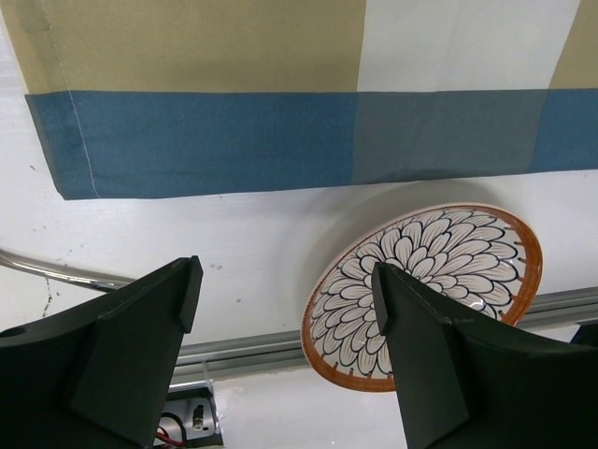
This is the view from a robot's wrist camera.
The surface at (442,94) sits 233 millimeters from the camera.
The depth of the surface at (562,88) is 248 millimeters.
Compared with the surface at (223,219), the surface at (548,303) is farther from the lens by 130 millimeters.
